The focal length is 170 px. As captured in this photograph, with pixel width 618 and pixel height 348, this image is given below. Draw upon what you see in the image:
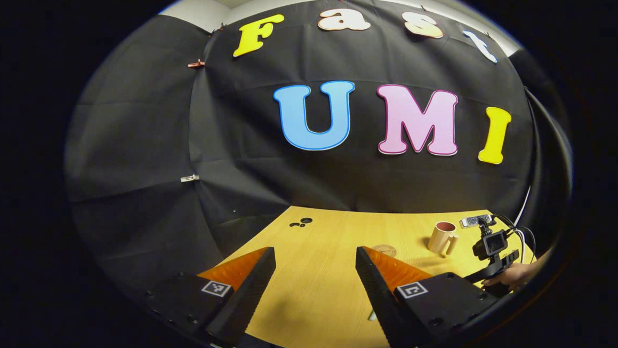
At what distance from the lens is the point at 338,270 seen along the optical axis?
40.2 cm

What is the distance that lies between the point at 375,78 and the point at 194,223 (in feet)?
3.40

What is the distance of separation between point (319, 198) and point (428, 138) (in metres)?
0.57

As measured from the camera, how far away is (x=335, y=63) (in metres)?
0.56

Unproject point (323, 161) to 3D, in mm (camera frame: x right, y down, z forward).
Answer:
(62, -57, 705)

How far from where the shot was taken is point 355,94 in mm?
577

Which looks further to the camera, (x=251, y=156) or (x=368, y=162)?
(x=251, y=156)

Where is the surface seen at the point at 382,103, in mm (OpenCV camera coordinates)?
(278, -309, 562)

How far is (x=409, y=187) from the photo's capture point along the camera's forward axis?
64.6cm

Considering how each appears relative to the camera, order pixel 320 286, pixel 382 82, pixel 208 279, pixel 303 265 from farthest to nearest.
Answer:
pixel 382 82 > pixel 303 265 > pixel 320 286 > pixel 208 279

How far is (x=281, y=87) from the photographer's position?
62.7cm

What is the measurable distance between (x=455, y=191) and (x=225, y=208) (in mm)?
1081

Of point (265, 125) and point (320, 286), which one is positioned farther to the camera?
point (265, 125)

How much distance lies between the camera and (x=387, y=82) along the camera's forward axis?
52.7 cm

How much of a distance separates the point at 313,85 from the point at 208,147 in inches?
21.67

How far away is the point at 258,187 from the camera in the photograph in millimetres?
787

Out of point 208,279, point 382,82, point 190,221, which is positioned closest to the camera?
point 208,279

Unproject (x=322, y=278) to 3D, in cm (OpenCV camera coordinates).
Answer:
(3.2, 31.4, 37.1)

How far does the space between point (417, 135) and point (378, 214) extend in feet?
1.42

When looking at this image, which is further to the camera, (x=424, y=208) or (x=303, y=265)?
(x=424, y=208)

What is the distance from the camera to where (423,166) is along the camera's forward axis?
1.956 feet

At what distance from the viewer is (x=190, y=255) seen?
1.865ft

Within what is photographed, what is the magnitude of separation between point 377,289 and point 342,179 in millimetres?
655
